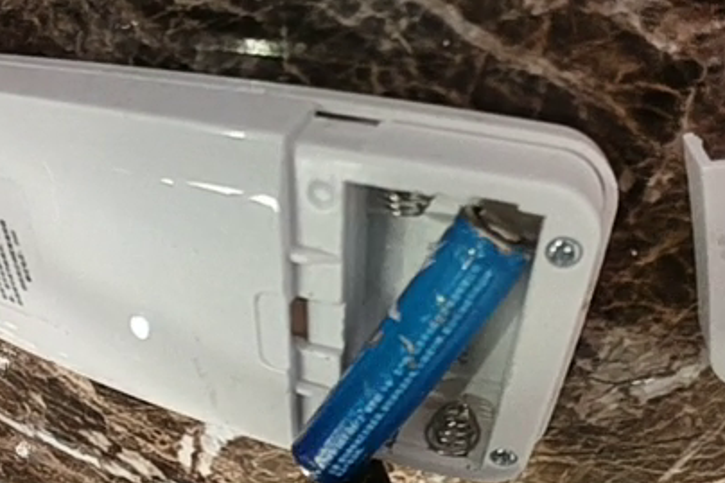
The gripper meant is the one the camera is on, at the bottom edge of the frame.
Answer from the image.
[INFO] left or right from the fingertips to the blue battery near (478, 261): Right.
